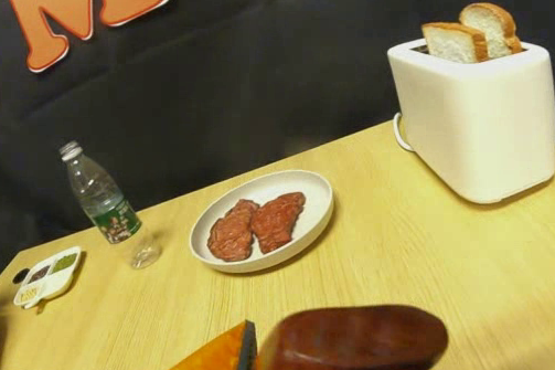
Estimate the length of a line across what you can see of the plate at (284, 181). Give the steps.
True span ≈ 20.7 cm
Opposite edges: (195, 256), (331, 188)
Span in pixels = sqrt((331 - 195)^2 + (256 - 188)^2) = 152 px
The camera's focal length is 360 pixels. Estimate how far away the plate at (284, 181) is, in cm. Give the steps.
Depth = focal length * true span / span in pixels = 360 * 20.7 / 152 = 49.0 cm
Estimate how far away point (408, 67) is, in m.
0.36
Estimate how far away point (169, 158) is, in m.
0.74
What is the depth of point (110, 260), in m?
0.57
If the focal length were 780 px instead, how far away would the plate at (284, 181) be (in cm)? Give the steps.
Depth = focal length * true span / span in pixels = 780 * 20.7 / 152 = 106.2 cm
